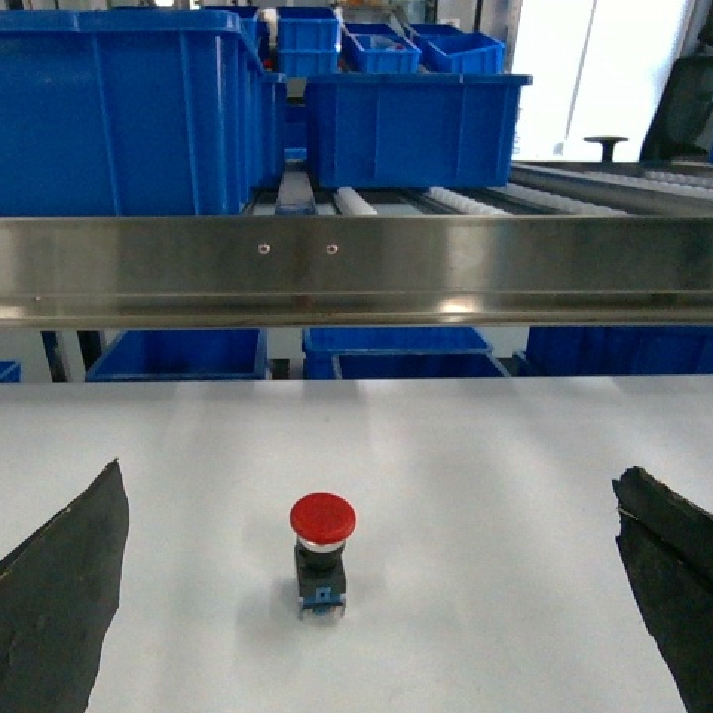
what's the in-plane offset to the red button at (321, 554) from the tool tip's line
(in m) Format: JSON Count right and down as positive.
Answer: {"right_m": -0.003, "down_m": 0.196}
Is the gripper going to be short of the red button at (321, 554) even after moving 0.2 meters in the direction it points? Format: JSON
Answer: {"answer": false}
